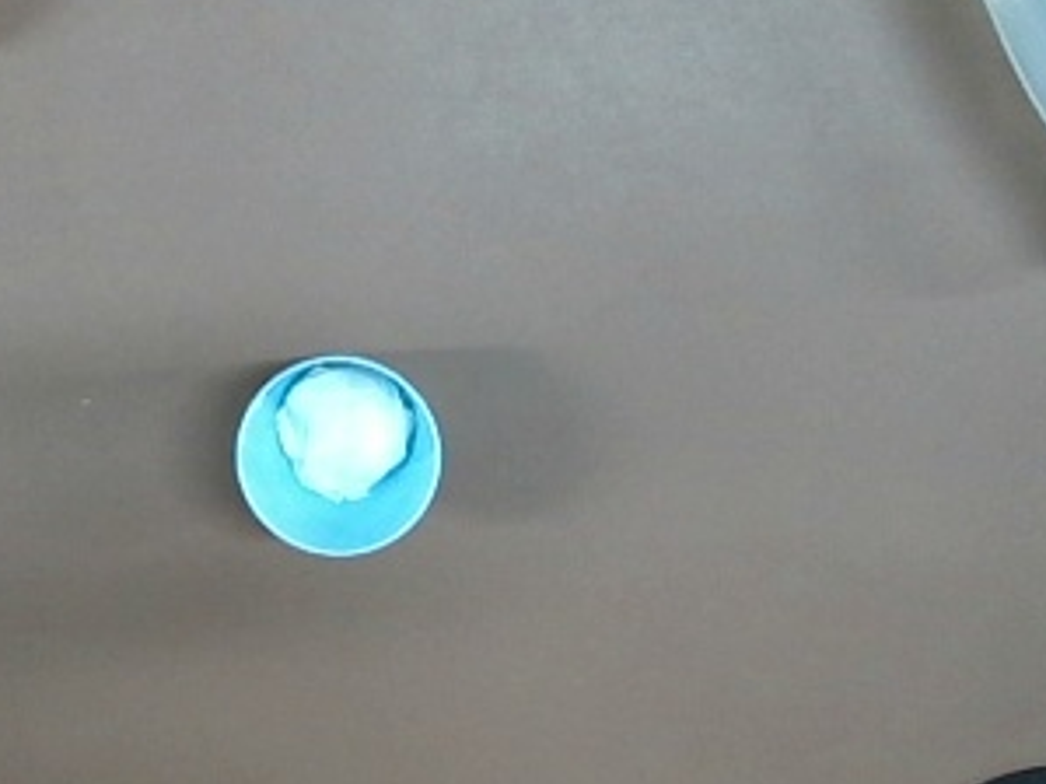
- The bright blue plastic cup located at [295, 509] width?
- About 0.084 metres.
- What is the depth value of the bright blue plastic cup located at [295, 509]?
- About 0.566 metres.
